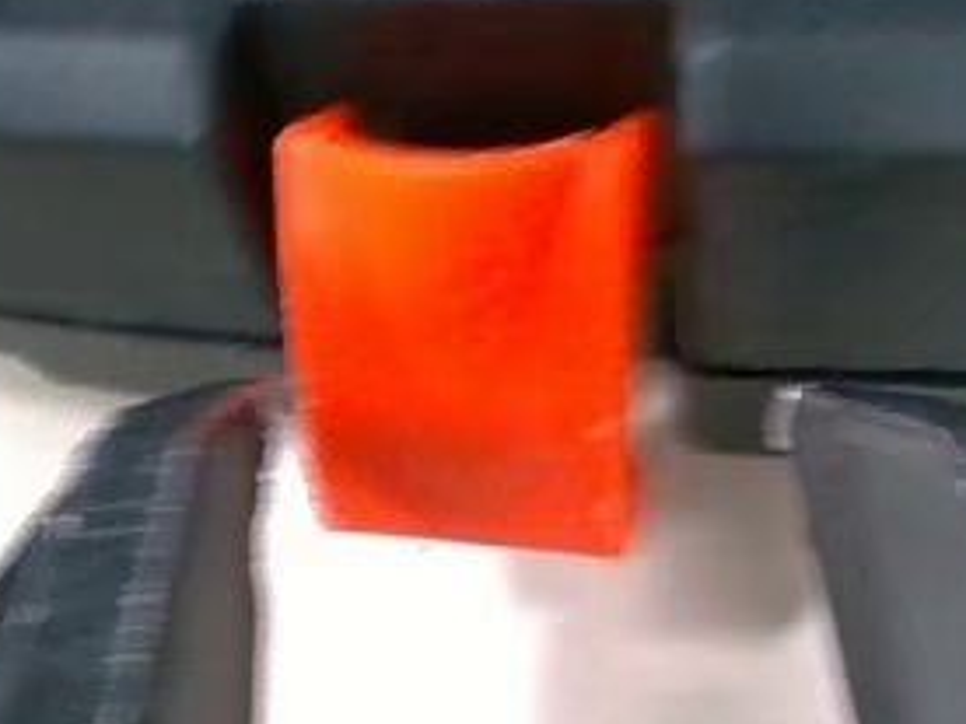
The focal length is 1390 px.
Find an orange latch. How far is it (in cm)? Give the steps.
Position in the image: (463, 285)
Endpoints: (283, 317), (640, 336)
Span in pixels = sqrt((640 - 283)^2 + (336 - 317)^2) = 358 px
Real span: about 2.6 cm
Depth = focal length * real span / span in pixels = 1390 * 2.6 / 358 = 10.1 cm
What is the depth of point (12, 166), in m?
0.111
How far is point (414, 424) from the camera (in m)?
0.103
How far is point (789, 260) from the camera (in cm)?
9.9
